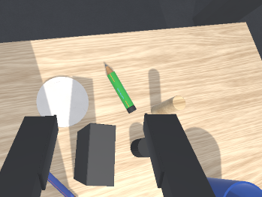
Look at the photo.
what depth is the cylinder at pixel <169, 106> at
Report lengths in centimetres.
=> 37.1 cm.
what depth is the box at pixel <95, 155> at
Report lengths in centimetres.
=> 27.1 cm.
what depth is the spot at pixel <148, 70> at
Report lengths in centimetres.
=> 44.8 cm.
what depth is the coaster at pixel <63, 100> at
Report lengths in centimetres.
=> 36.4 cm.
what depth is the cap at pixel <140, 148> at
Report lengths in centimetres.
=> 36.6 cm.
